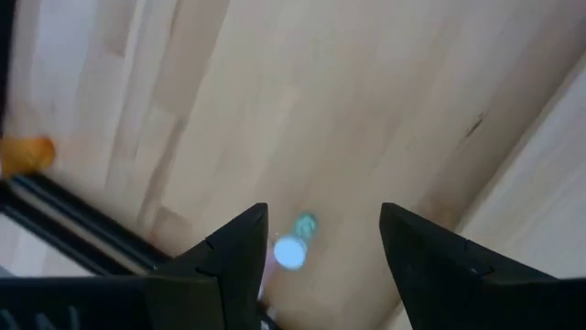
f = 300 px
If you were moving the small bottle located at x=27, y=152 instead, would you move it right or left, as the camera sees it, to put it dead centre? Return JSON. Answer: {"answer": "right"}
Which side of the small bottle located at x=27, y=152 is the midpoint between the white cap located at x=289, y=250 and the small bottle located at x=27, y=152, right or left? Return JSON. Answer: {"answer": "right"}
